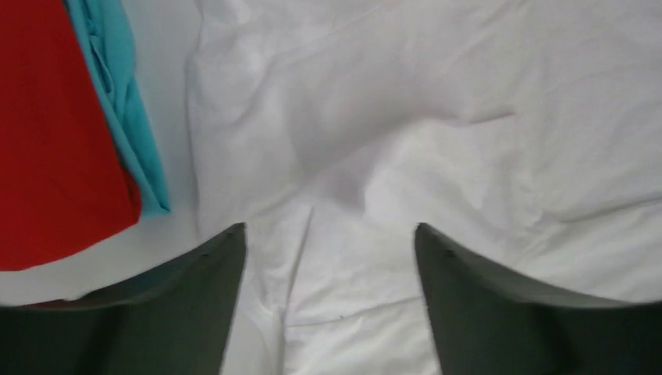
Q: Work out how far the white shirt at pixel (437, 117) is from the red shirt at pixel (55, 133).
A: about 264 millimetres
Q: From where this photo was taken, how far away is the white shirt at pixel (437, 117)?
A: about 234 millimetres
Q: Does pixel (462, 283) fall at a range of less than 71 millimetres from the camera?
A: no
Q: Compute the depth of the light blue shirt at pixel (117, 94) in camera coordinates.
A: about 250 millimetres
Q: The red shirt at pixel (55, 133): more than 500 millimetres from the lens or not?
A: no
